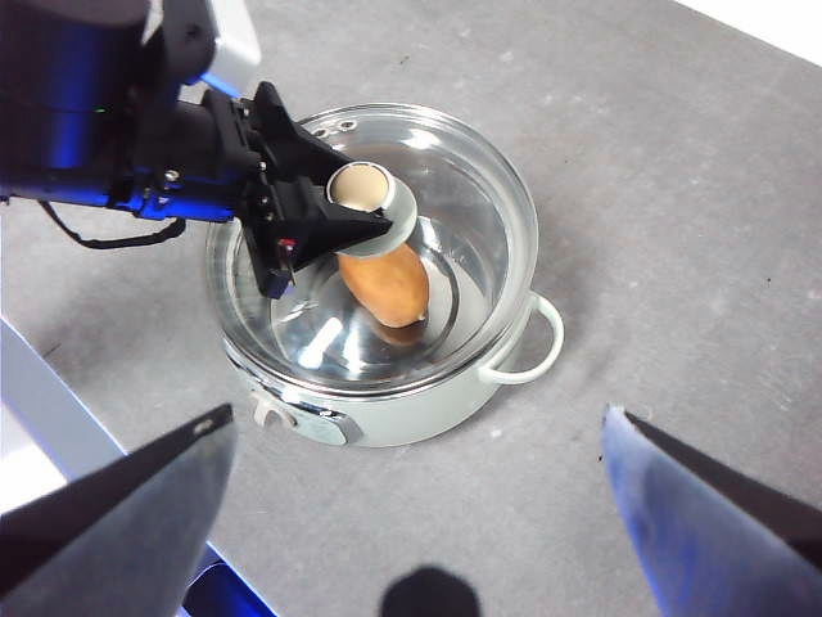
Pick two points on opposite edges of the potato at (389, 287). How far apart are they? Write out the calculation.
Actual span ≈ 6.1 cm
Opposite edges: (352, 294), (428, 281)
Apparent span = √((428 - 352)² + (294 - 281)²) = 77 px
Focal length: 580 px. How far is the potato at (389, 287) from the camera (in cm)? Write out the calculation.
Depth = focal length × actual span / apparent span = 580 × 6.1 / 77 = 45.9 cm
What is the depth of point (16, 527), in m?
0.07
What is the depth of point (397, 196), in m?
0.39
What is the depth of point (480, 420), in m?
0.50
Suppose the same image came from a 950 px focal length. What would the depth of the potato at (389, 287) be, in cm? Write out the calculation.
Depth = focal length × actual span / apparent span = 950 × 6.1 / 77 = 75.3 cm
